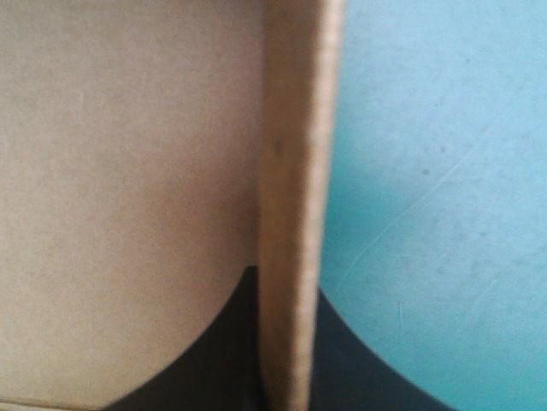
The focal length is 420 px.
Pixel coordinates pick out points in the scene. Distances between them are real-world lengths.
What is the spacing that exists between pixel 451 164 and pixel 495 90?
0.028m

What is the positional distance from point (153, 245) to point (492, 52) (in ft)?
0.454

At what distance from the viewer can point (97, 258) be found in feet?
0.548

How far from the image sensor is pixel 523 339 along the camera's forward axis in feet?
0.529

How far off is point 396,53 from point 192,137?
7.7cm

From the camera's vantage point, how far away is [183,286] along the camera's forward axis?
16.6 centimetres

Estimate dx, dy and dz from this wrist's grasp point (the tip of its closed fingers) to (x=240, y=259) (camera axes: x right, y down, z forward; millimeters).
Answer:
(-14, -4, 41)

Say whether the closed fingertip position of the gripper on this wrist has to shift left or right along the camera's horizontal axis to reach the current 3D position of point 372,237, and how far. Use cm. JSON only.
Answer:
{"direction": "right", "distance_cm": 3.6}

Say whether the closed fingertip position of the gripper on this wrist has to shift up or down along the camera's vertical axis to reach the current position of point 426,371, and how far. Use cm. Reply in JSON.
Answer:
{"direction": "down", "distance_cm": 4.1}

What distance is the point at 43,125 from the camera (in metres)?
0.157

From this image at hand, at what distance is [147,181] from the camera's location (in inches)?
6.26

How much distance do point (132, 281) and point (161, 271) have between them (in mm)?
13

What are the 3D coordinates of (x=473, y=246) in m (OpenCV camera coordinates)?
(0.073, 0.022, 0.155)

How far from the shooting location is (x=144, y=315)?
0.169m

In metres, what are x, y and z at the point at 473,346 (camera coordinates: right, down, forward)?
(0.077, 0.062, 0.163)

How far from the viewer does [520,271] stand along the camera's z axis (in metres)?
0.156

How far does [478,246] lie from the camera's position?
155 millimetres

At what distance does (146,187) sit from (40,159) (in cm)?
4.1

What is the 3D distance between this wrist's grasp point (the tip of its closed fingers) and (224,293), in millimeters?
49

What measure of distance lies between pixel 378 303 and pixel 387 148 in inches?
2.36

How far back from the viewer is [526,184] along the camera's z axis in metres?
0.149

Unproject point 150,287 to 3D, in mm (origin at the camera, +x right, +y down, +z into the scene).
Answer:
(-48, 40, 167)
